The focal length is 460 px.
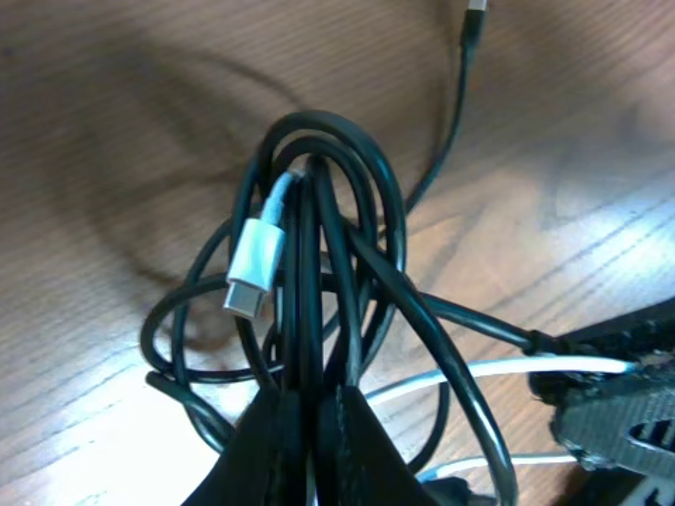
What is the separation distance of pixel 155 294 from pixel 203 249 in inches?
1.16

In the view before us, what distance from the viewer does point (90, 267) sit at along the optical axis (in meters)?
0.19

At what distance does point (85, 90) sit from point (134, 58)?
0.085 feet

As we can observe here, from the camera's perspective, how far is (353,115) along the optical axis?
0.24 metres

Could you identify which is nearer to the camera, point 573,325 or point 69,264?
point 69,264

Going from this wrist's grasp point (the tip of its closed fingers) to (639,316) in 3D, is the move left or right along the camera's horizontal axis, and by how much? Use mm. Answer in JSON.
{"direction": "right", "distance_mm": 78}

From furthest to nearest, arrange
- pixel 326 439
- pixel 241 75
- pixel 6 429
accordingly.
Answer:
pixel 241 75 → pixel 6 429 → pixel 326 439

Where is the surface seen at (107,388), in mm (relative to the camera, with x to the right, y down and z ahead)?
(-101, 59, 193)

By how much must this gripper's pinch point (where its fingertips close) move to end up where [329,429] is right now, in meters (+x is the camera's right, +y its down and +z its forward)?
(0.005, -0.003, -0.015)

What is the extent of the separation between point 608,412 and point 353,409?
2.53 inches

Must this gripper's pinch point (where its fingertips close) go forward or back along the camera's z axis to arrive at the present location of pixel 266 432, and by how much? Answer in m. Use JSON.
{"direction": "back", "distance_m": 0.023}

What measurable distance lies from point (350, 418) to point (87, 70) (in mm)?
189

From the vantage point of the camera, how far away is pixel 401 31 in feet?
0.84

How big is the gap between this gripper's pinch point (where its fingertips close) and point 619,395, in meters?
0.07

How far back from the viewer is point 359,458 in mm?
65

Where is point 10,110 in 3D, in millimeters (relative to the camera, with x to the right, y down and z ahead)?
(-133, -58, 177)

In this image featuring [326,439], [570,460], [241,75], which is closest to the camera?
[326,439]

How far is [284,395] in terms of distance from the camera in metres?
0.09

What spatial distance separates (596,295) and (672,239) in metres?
0.09

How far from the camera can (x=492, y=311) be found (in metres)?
0.28

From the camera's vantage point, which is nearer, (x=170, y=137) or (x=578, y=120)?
(x=170, y=137)

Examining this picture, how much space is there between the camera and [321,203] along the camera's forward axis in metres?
0.10

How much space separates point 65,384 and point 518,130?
284mm

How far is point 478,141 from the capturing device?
0.913 feet

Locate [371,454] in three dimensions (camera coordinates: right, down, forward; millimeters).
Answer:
(5, 29, 66)

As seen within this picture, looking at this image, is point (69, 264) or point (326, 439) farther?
point (69, 264)

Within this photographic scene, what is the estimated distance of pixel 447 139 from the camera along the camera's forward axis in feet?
0.88
